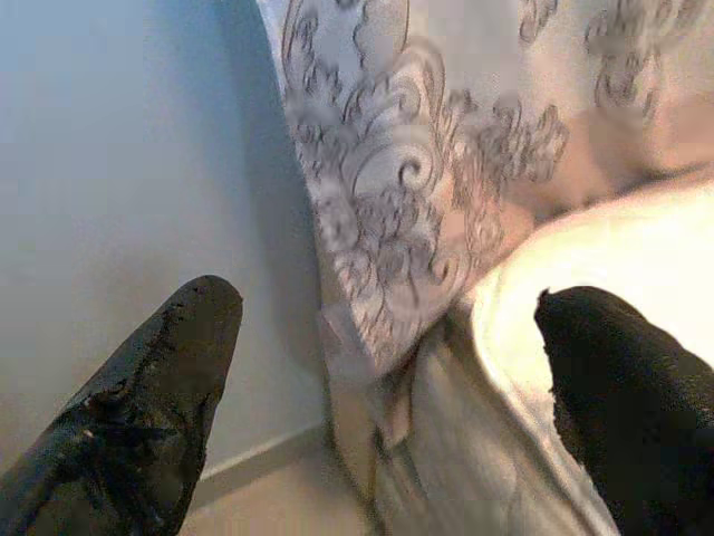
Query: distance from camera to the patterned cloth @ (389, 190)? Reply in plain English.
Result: Its depth is about 11.6 inches.
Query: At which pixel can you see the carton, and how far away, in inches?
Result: I can't find the carton in this picture.
